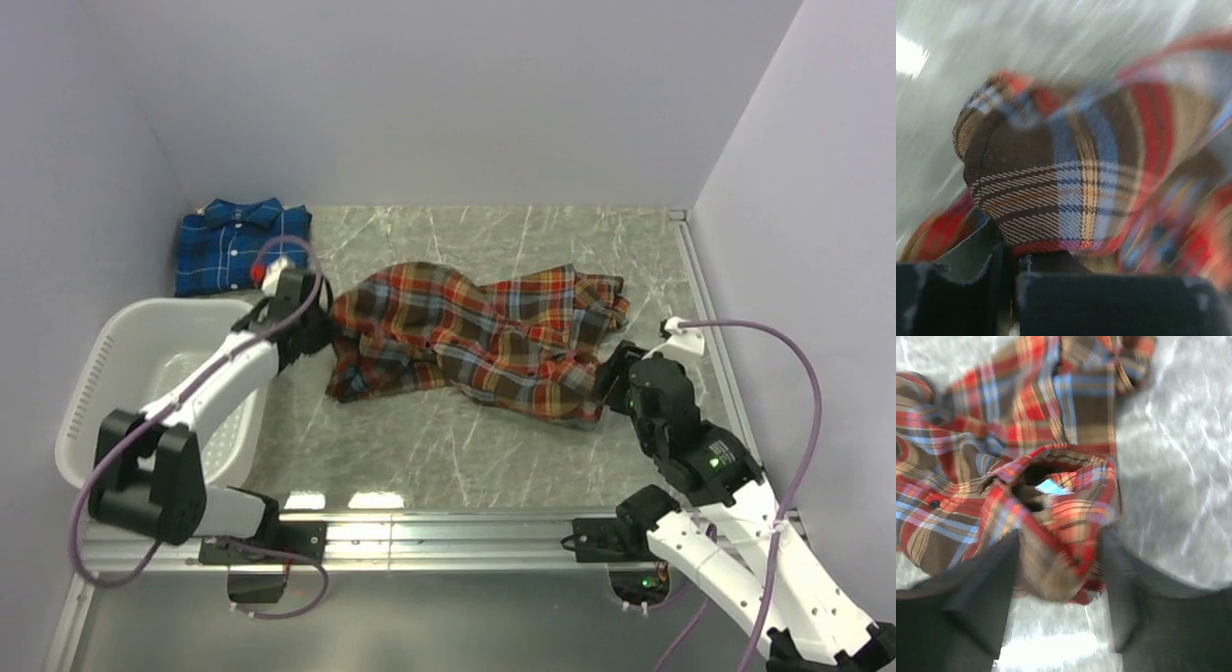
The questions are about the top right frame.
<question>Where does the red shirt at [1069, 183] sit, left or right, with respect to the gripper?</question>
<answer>Right.</answer>
